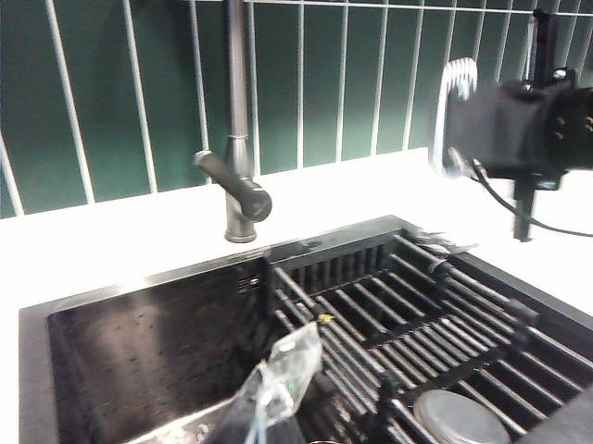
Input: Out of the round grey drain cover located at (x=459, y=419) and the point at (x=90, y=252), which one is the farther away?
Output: point at (x=90, y=252)
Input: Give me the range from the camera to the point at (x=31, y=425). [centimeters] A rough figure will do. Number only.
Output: 30
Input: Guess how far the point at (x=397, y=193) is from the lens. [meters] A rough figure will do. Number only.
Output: 0.75
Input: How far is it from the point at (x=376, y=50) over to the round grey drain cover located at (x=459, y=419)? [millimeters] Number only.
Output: 546
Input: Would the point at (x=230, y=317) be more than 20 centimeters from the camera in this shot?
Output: Yep
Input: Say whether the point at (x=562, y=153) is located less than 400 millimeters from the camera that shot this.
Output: Yep
